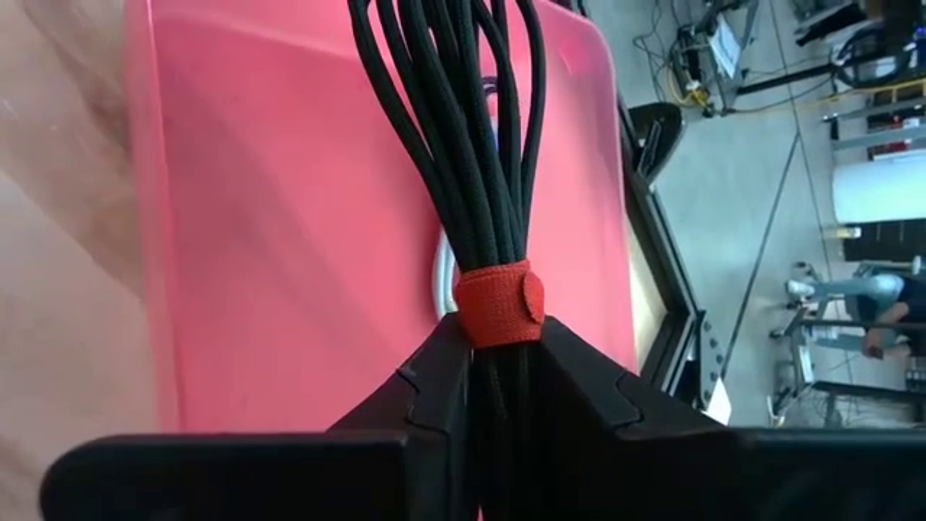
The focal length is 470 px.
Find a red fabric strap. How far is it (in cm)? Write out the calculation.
Location: (495, 306)
Edges: (459, 313), (543, 298)
Size in pixels = √((543 - 459)² + (313 - 298)²) = 85 px
True size ≈ 1.6 cm
Depth = focal length · true size / size in pixels = 470 · 1.6 / 85 = 8.8 cm
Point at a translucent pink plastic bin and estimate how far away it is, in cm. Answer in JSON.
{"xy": [277, 217], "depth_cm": 17.4}
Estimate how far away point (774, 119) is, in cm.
350.2
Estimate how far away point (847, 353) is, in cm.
338.1
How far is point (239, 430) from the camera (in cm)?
16.2
